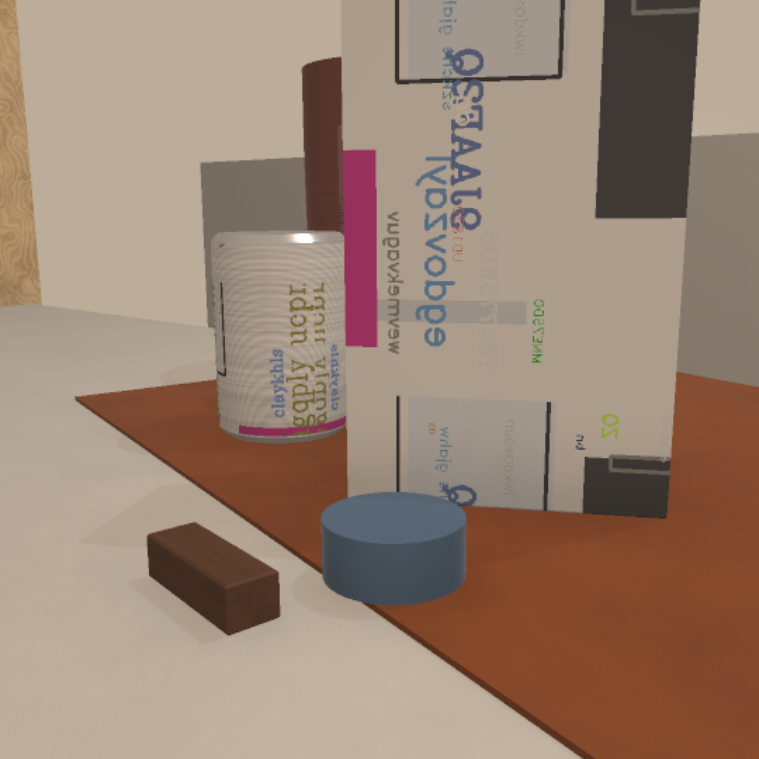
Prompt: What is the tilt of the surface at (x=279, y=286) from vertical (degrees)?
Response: 0

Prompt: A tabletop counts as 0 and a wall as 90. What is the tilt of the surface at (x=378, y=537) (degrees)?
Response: 2

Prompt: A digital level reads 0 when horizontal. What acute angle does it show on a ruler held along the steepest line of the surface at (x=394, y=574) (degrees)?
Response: 90

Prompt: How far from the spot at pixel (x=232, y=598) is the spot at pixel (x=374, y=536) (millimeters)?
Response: 48

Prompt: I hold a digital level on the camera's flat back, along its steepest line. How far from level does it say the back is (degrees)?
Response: 78

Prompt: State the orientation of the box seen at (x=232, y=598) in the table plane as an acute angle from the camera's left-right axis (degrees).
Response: 51

